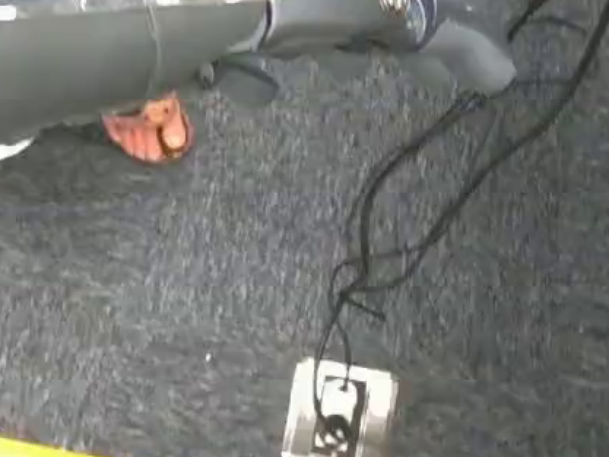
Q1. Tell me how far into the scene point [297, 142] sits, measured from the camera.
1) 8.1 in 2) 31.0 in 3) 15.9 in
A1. 2) 31.0 in

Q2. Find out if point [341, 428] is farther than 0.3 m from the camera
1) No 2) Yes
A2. 2) Yes

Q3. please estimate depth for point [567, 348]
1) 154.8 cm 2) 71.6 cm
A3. 2) 71.6 cm

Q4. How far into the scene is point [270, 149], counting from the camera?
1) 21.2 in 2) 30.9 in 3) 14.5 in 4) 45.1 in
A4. 2) 30.9 in

